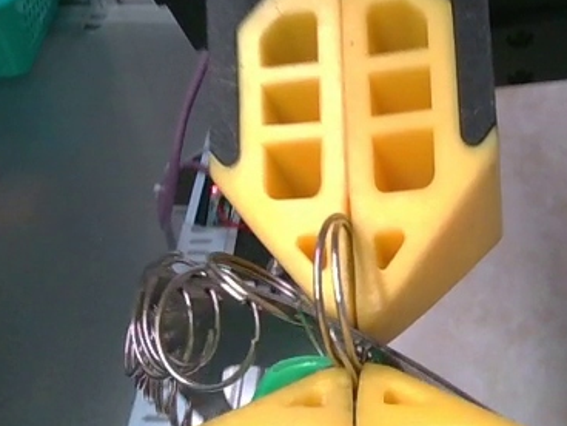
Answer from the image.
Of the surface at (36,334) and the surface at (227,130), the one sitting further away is the surface at (36,334).
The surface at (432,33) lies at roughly 3.9 inches from the camera.
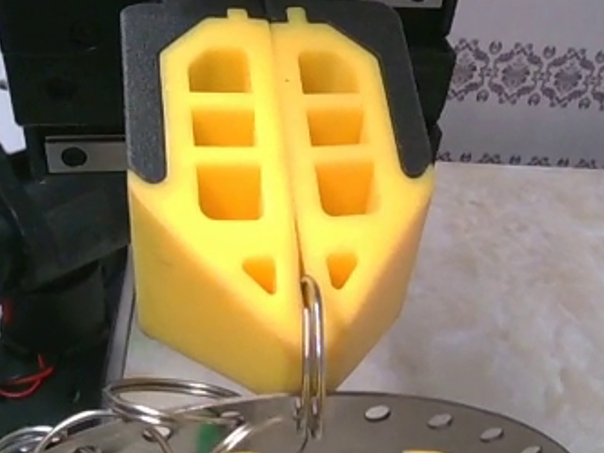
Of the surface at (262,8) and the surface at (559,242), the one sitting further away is the surface at (559,242).
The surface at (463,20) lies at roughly 27.9 inches from the camera.
